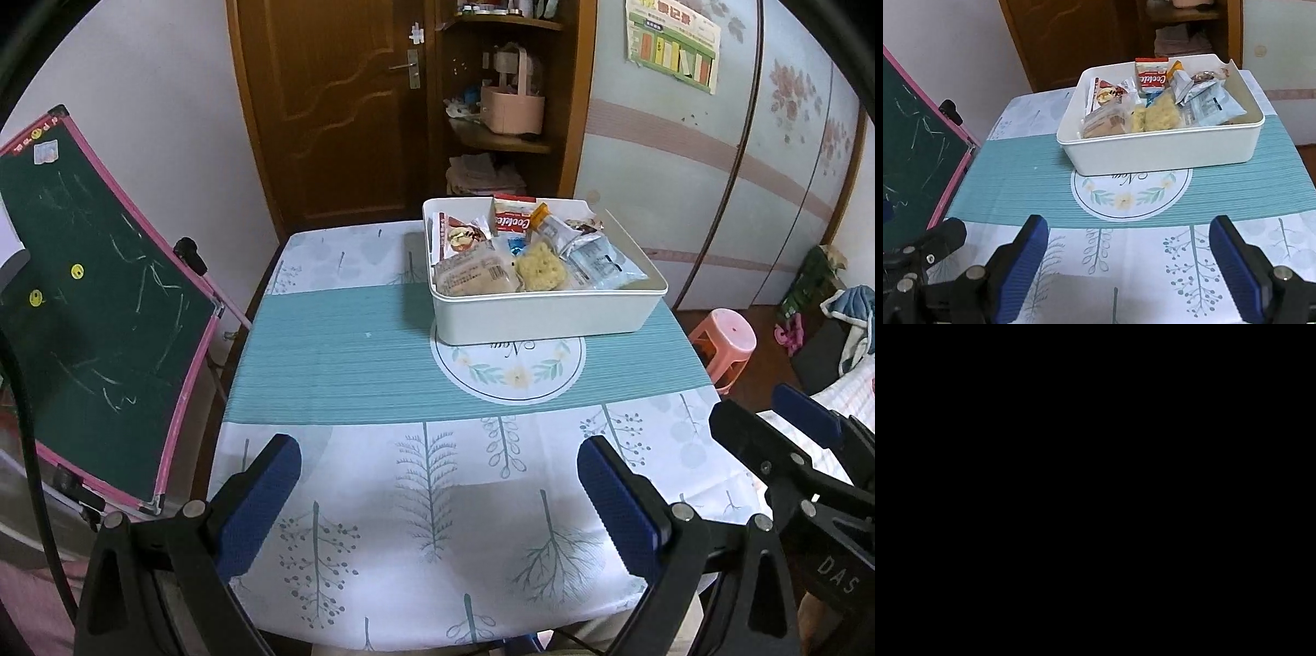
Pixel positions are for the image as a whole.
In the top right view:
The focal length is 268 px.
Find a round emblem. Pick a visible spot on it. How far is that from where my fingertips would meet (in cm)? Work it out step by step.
Where the fingertips would meet: at (1130, 220), depth: about 12.9 cm
Round emblem: at (1132, 192), depth: about 41.1 cm
Ahead = object depth - fingertip depth = 41.1 - 12.9 = 28.2 cm
Right of the fingertips: about 0.6 cm
Down from the fingertips: about 3.3 cm
Straight-line distance = sqrt(ahead^2 + right^2 + down^2) = sqrt(28.2^2 + 0.6^2 + 3.3^2) = 28.4 cm
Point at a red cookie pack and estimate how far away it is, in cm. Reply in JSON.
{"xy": [1150, 77], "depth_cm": 55.0}
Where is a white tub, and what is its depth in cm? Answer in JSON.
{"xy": [1163, 148], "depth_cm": 38.9}
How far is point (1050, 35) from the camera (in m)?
1.602
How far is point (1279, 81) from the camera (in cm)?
101.3
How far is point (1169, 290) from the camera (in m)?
0.287
